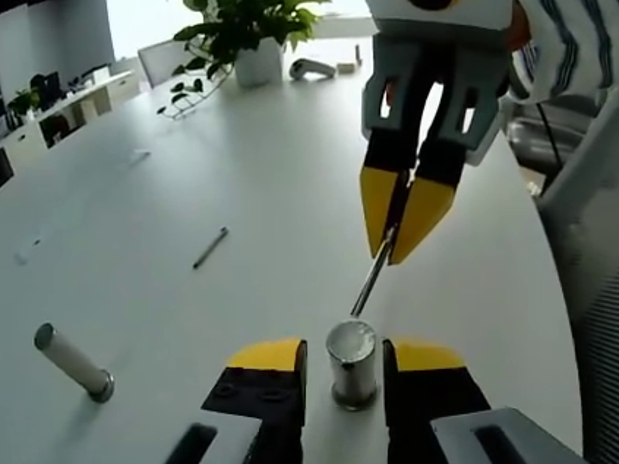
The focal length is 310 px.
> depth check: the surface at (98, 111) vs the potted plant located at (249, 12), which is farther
The surface at (98, 111)
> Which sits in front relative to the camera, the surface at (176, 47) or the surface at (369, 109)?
The surface at (369, 109)
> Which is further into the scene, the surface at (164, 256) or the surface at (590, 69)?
The surface at (164, 256)
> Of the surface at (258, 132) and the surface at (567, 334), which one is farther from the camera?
The surface at (258, 132)
